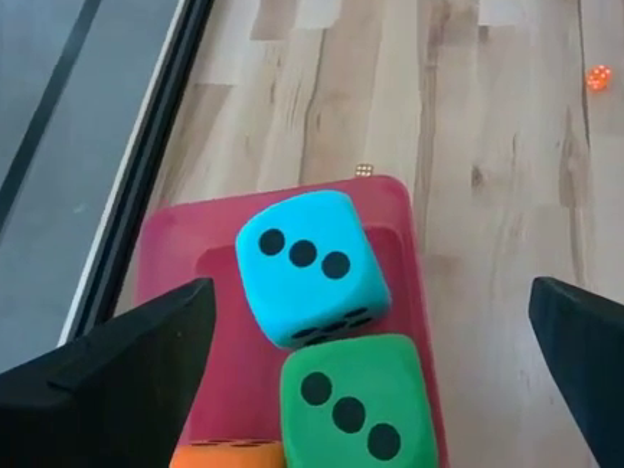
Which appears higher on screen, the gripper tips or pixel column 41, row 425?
the gripper tips
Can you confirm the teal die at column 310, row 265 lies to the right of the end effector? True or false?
false
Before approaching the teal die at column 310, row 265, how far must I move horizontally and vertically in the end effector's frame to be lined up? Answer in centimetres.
2.4 cm left; 6.8 cm down
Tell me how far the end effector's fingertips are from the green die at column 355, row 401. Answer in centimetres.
15.5 cm
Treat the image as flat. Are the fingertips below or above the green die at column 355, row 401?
above
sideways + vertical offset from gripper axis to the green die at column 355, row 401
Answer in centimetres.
0.1 cm right; 12.0 cm down
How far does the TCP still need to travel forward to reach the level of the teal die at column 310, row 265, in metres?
0.151 m
